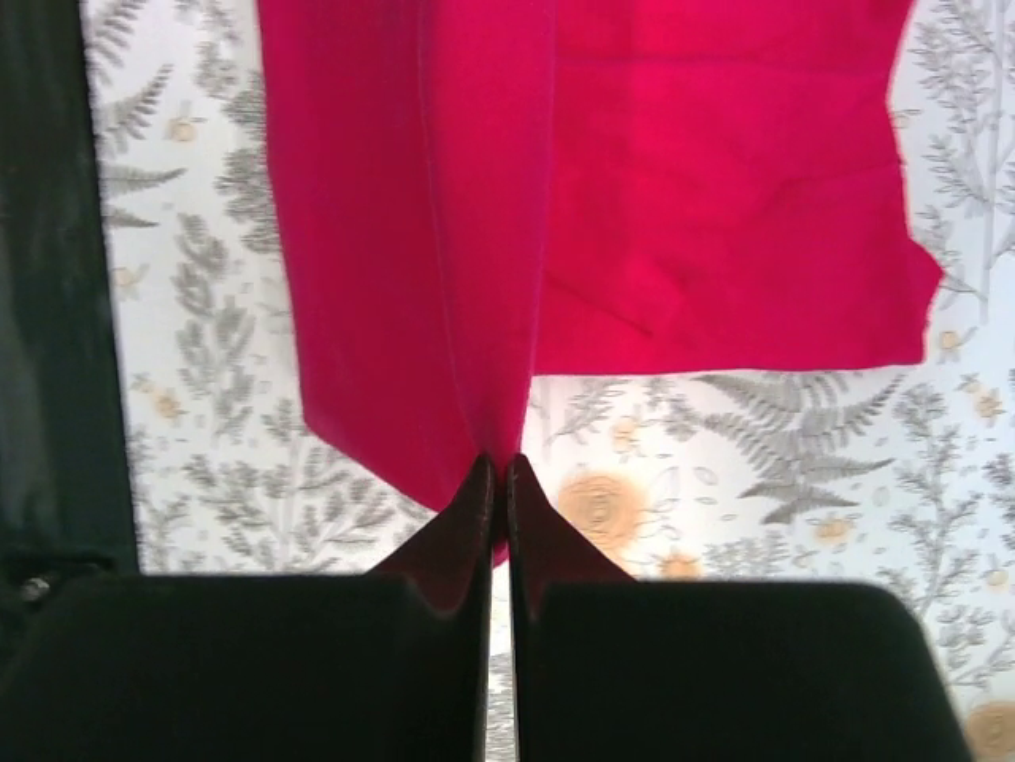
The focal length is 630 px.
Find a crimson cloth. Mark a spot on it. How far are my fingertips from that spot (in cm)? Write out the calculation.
Where the fingertips would meet: at (502, 468), depth ≈ 14.9 cm
Crimson cloth: at (524, 186), depth ≈ 13.6 cm
Ahead = object depth - fingertip depth = 13.6 - 14.9 = -1.3 cm
Right of the fingertips ≈ 0.5 cm
Down from the fingertips ≈ -6.3 cm
Total distance = √(ahead² + right² + down²) = √((-1.3)² + 0.5² + (-6.3)²) = 6.5 cm
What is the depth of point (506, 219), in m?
0.14
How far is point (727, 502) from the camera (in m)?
0.32
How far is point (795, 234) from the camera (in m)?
0.28
